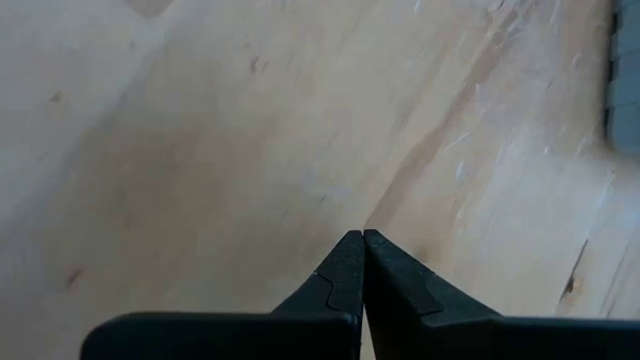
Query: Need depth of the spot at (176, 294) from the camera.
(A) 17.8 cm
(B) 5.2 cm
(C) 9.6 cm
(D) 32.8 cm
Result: C
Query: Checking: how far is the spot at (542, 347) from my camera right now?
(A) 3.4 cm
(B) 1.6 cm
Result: A
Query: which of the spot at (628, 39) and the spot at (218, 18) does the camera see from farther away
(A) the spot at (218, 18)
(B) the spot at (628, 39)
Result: B
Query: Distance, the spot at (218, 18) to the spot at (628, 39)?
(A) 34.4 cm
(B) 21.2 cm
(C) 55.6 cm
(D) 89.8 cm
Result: B
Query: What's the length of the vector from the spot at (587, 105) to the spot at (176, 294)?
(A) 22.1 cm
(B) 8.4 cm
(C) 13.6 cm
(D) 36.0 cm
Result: A
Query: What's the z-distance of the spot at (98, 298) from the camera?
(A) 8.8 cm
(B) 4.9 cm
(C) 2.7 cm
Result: A
